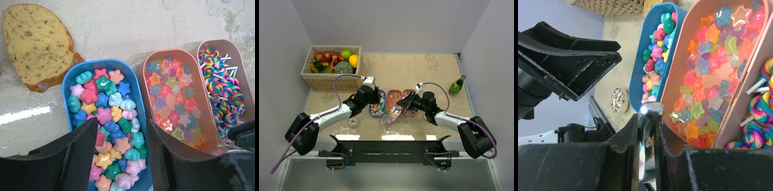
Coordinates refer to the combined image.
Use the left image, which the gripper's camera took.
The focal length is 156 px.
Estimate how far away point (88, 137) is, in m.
0.11
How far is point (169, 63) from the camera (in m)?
0.27
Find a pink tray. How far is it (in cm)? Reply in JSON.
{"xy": [229, 47], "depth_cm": 28.7}
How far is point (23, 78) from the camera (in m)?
0.20
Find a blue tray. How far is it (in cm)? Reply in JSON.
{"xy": [133, 85], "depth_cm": 23.1}
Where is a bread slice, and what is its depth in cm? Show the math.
Location: (36, 44)
Edge pixels: (10, 58), (66, 28)
Size in pixels = sqrt((66 - 10)^2 + (58 - 28)^2) = 64 px
Real size ≈ 8.2 cm
Depth = focal length * real size / size in pixels = 156 * 8.2 / 64 = 20.0 cm
